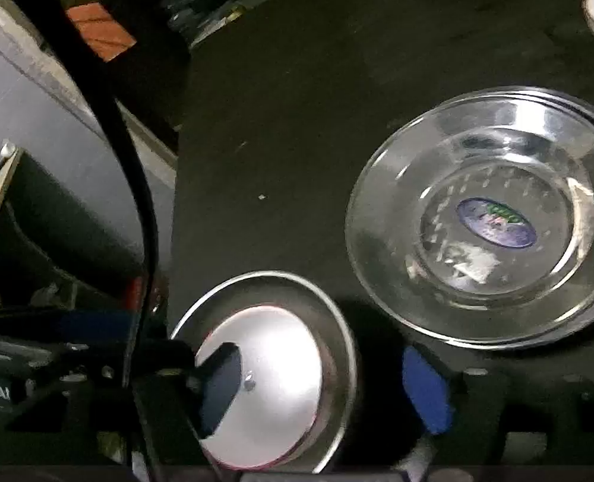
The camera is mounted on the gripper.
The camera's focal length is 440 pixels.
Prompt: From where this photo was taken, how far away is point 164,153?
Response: around 115.1cm

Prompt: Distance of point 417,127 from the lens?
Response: around 26.8cm

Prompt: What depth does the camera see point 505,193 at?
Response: around 23.8cm

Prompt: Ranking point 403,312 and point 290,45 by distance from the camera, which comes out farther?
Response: point 290,45

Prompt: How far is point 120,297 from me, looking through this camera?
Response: around 138.3cm

